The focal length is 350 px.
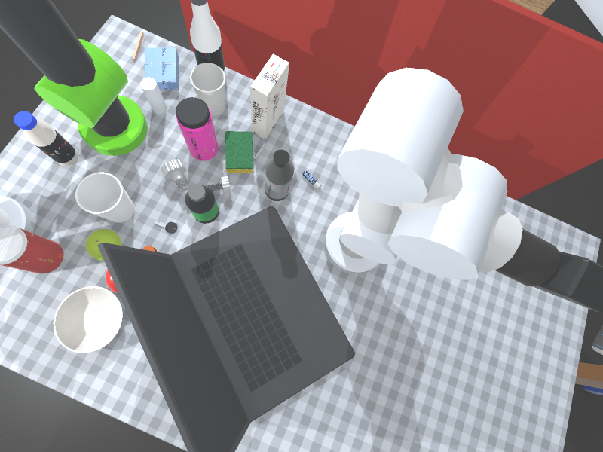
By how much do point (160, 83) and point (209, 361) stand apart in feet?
1.996

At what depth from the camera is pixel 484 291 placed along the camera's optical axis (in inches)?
30.52

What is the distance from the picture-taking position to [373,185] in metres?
0.383

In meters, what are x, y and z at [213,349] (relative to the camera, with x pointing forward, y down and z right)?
(0.656, 0.233, -0.165)

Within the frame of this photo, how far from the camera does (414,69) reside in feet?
1.169

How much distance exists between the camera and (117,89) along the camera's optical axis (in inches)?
25.21

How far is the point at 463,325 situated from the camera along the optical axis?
749mm

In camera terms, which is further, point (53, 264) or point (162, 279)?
point (53, 264)

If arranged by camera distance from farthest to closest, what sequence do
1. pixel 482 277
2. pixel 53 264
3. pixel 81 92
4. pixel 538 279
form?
pixel 482 277, pixel 53 264, pixel 81 92, pixel 538 279

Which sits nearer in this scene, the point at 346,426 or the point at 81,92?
the point at 81,92

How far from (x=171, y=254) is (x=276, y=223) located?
0.223 metres

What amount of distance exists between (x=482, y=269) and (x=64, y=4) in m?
2.160

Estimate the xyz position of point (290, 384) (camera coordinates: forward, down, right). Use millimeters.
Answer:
(668, 304, -21)

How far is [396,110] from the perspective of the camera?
340mm

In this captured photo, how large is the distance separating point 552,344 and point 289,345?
579 millimetres

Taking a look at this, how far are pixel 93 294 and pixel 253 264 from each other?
0.308 metres

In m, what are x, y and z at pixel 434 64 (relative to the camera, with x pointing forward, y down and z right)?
(0.925, -0.429, 0.353)

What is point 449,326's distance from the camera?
29.35 inches

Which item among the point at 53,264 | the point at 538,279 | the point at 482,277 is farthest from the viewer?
the point at 482,277

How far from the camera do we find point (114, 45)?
0.828 m

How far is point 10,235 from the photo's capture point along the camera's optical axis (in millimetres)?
575

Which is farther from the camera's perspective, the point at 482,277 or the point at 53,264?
the point at 482,277

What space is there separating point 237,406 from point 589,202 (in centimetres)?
194.9
